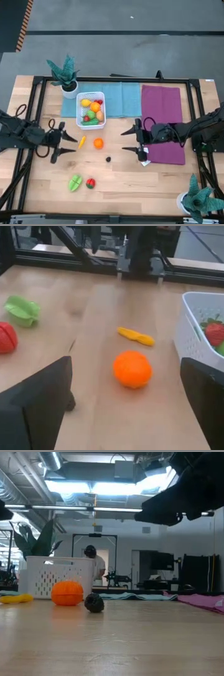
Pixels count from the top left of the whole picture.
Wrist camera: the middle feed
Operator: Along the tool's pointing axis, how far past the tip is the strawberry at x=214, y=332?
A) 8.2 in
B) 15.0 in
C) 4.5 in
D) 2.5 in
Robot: A
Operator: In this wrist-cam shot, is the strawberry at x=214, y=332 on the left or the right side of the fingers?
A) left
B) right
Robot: B
